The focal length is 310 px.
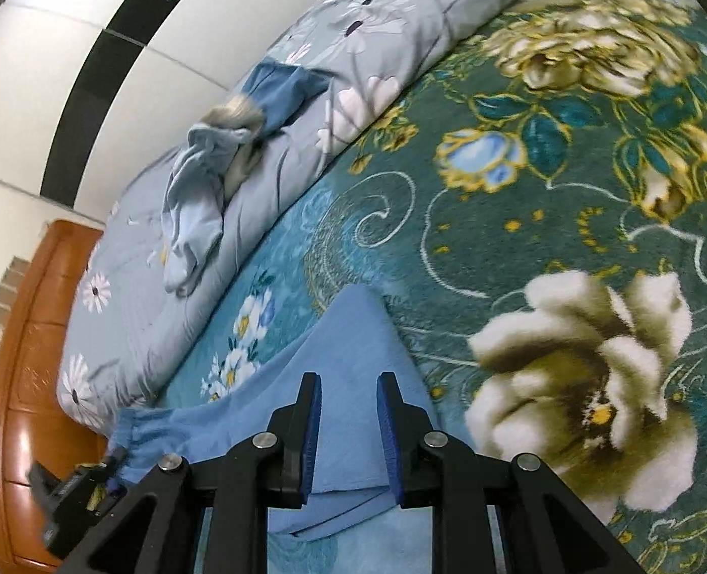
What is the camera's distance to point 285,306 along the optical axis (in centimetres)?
34.8

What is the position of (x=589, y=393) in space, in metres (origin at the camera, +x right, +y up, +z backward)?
(0.130, -0.056, -0.129)

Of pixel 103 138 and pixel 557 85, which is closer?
pixel 557 85

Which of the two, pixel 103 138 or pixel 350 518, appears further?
pixel 103 138

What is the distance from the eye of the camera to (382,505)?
188 mm

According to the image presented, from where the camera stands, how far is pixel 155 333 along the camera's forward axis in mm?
548

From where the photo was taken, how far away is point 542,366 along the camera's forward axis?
154mm

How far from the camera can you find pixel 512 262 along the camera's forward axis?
18.7 centimetres

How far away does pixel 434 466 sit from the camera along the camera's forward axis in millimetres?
70

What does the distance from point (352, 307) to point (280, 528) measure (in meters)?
0.233

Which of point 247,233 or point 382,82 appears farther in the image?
point 247,233

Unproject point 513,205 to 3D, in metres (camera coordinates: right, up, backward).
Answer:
(0.113, 0.059, -0.197)

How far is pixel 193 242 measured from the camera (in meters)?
0.417

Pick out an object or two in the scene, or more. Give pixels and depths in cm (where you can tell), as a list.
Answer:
- blue garment [347,338]
- grey-blue flowered duvet [257,198]: 39.8 cm
- teal flowered blanket [549,207]: 17.7 cm
- wooden headboard [29,359]

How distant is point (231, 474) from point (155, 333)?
61.6cm

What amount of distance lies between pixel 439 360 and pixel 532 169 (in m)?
0.156

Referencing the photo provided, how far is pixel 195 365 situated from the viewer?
50.1 cm

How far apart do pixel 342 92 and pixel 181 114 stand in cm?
141.1
